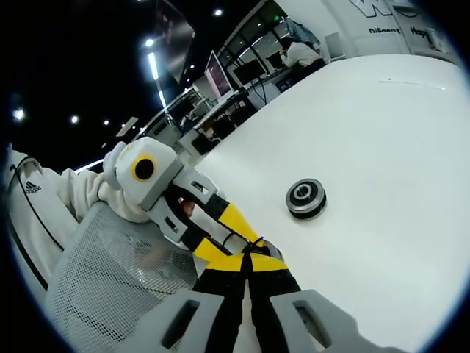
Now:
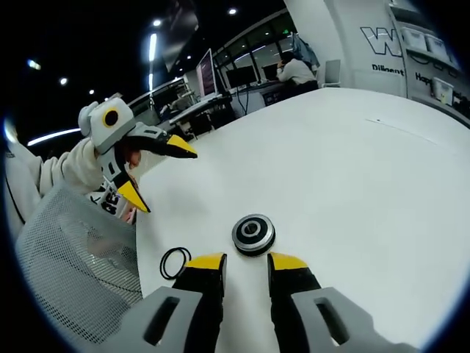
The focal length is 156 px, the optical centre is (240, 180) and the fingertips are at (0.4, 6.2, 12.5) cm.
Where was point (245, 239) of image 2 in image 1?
[299, 202]
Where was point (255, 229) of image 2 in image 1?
[306, 191]
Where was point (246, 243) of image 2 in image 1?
[300, 206]
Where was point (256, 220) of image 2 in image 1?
[306, 183]
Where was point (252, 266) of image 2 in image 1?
[307, 228]
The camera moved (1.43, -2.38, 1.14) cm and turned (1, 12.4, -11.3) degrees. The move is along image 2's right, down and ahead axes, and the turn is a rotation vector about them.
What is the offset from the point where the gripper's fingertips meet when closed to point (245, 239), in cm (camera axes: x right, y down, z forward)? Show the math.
Match in image 1: (299, 202)
Lens distortion: small
With the camera's turn undone = (299, 202) rotated by (-1, -12.4, 11.3) degrees = (258, 211)
Parallax in y = 211 − 239 = -28 px
Pixels from centre = 211 − 180 = 31 px
Depth = (focal length × move down − pixels from centre × move ahead) ÷ parallax = (156 × (-2.38) − 31 × 1.14) ÷ (-28) = (-371.28 − 35.34) ÷ (-28) = -406.62 ÷ (-28) = 14.5 cm
Right of the camera ≈ 0.5 cm
Down from the camera ≈ 5.7 cm
Offset = (right, down, depth) − fingertips = (0.5, 5.7, 14.5) − (0.4, 6.2, 12.5) = (0.1, -0.5, 2.0) cm
Between the fingers? no
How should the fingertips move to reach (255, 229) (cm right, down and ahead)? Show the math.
Match in image 1: (306, 191)
Lens distortion: small
With the camera's turn undone = (306, 191) rotated by (-1, -12.4, 11.3) degrees = (266, 202)
Parallax in y = 202 − 229 = -27 px
Pixels from centre = 202 − 180 = 22 px
Depth = (focal length × move down − pixels from centre × move ahead) ÷ parallax = (156 × (-2.38) − 22 × 1.14) ÷ (-27) = (-371.28 − 25.08) ÷ (-27) = -396.36 ÷ (-27) = 14.7 cm
Right of the camera = (x − centre x) × depth ÷ focal length = (255 − 240) × 14.7 ÷ 156 = 1.4 cm
Down from the camera = (y − centre y) × depth ÷ focal length = (229 − 180) × 14.7 ÷ 156 = 4.6 cm
Offset = (right, down, depth) − fingertips = (1.4, 4.6, 14.7) − (0.4, 6.2, 12.5) = (1.0, -1.6, 2.2) cm
Between the fingers? no
